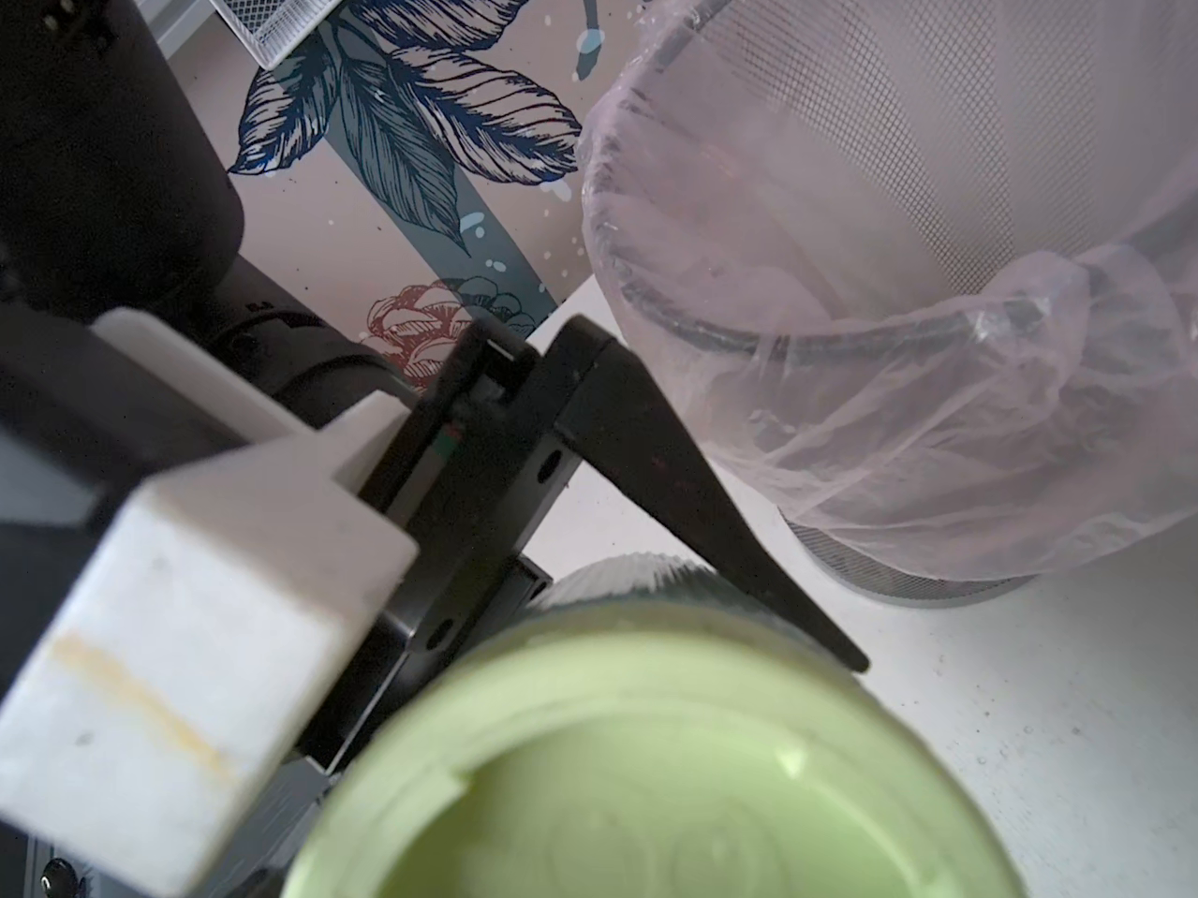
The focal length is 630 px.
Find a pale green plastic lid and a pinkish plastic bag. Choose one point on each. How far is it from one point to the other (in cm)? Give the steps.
Pale green plastic lid: pixel (651, 882), depth ≈ 7.0 cm
Pinkish plastic bag: pixel (1051, 316), depth ≈ 15.9 cm
Offset in the image plane ≈ 14.0 cm
Depth offset = 15.9 - 7.0 = 8.9 cm
Straight-line distance = √(offset in the image plane² + depth offset²) = √(14.0² + 8.9²) = 16.6 cm
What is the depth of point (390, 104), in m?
0.567
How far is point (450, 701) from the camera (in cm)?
6.1
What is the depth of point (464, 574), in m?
0.132
